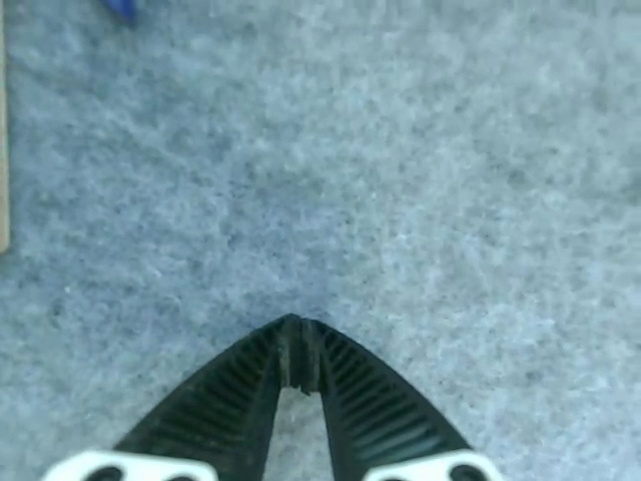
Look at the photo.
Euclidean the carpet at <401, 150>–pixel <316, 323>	4.7 centimeters
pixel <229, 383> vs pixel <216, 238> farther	pixel <216, 238>
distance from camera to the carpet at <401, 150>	10.7 centimeters
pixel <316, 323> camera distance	11.2 centimeters
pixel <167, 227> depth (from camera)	10.9 centimeters
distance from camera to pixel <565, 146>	10.8 centimeters
